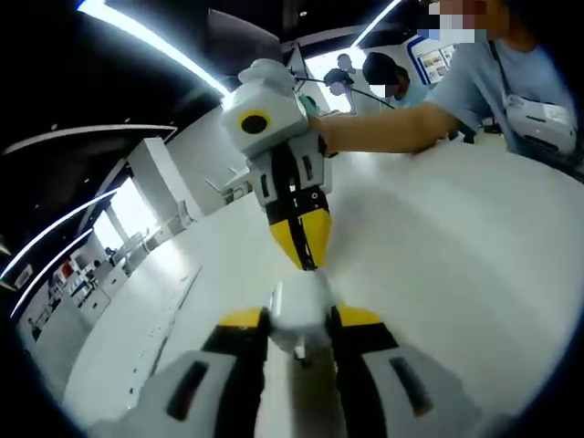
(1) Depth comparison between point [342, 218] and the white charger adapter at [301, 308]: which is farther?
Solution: point [342, 218]
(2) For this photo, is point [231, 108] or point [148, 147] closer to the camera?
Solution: point [231, 108]
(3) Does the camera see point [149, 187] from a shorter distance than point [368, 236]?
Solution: nope
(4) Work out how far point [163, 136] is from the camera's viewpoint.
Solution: 374.0 centimeters
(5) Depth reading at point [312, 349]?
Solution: 9.9 centimeters
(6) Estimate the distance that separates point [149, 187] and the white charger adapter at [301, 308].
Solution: 455.5 centimeters
